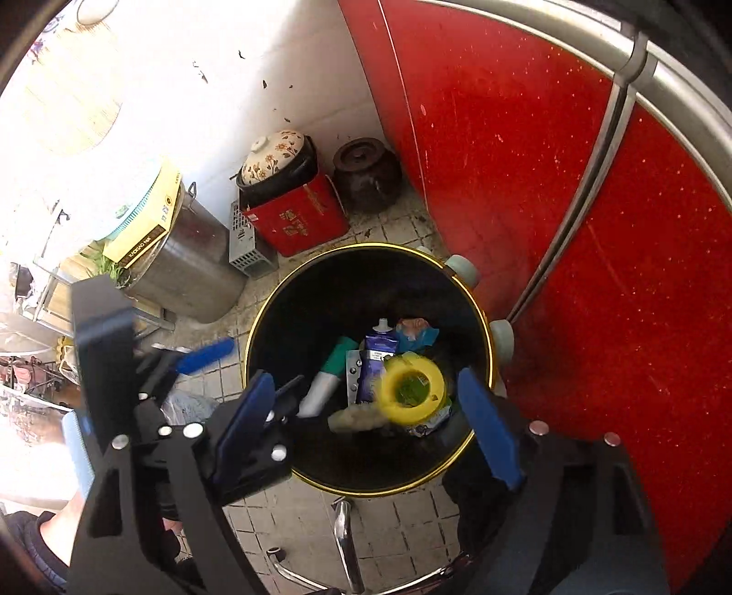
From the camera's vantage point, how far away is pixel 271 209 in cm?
75.6

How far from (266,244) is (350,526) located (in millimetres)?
921

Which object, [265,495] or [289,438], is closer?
[289,438]

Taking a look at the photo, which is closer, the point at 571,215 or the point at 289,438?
the point at 571,215

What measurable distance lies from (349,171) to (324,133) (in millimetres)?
217

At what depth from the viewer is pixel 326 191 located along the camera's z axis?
780 mm

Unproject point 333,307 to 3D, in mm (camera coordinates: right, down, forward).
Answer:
(-46, 7, 390)

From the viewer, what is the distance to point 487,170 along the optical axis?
0.887ft

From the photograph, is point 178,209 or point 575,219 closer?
point 575,219

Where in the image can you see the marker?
[327, 377]

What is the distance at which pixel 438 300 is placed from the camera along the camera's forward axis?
1.079 ft

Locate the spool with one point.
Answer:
[414, 389]

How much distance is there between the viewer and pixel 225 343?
22.7 cm

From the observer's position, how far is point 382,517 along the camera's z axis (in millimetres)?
587

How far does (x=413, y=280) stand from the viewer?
333 mm

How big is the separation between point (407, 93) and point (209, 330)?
1.00 m

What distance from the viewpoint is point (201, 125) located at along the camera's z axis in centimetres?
65.9

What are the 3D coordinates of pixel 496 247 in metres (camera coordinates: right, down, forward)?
(0.173, -0.074, 0.348)

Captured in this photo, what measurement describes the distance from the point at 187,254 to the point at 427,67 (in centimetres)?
78.6
